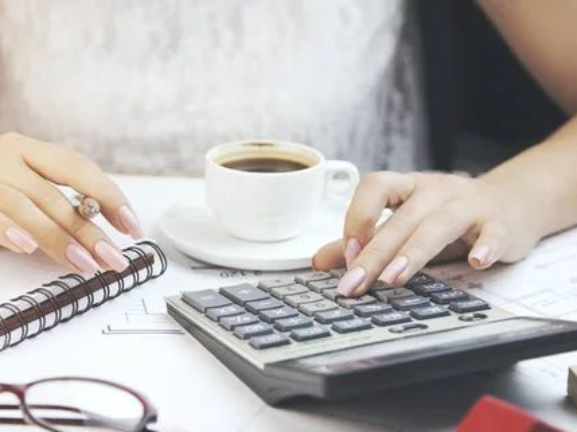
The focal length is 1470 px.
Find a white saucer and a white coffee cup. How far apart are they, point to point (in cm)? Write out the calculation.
White saucer: pixel (242, 252), depth ≈ 87.8 cm
White coffee cup: pixel (273, 187), depth ≈ 87.7 cm
Gap in the image plane ≈ 4.3 cm
Depth gap = 87.8 − 87.7 = 0.1 cm
Distance = √(gap in the image plane² + depth gap²) = √(4.3² + 0.1²) = 4.3 cm
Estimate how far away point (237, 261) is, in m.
0.868
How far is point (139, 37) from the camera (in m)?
1.095
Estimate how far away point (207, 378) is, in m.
0.739
